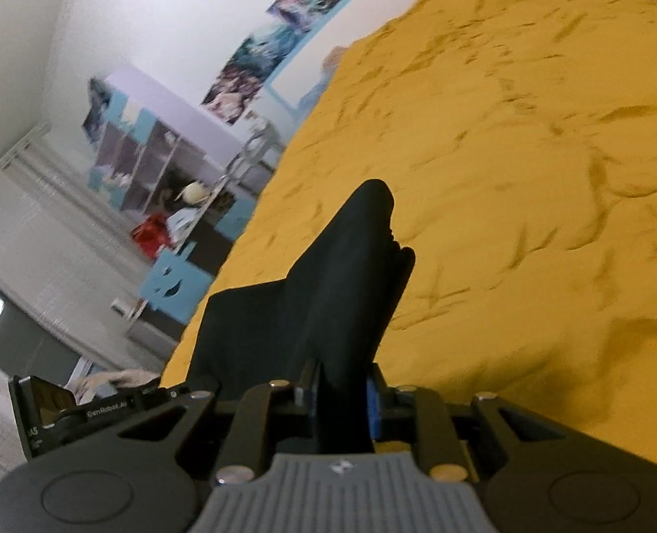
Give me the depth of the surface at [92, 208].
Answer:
around 110.3 inches
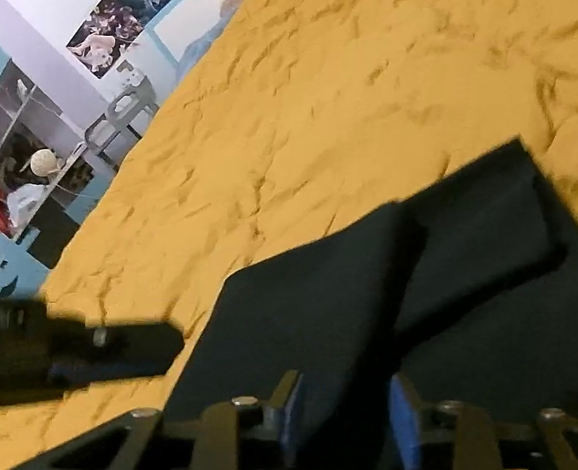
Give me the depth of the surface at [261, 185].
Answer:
around 23.6 inches
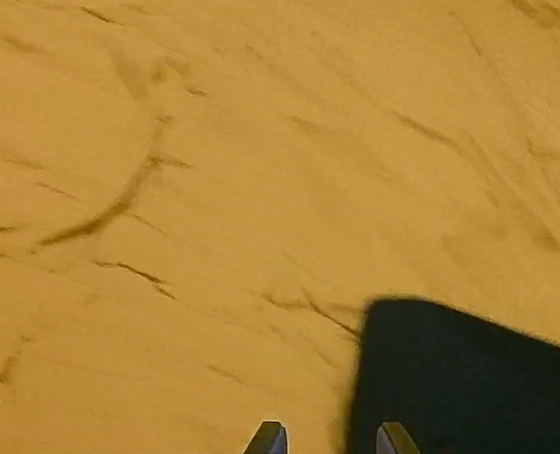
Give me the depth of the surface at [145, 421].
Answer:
around 9.0 inches
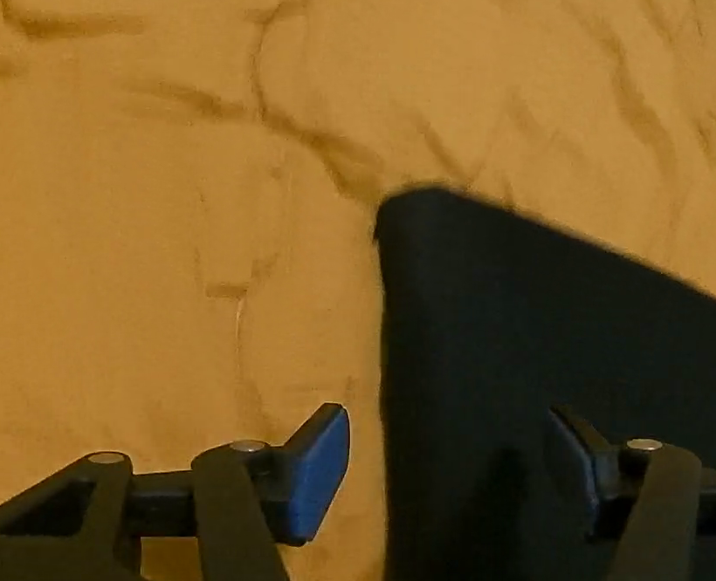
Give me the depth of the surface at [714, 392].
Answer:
around 9.9 inches
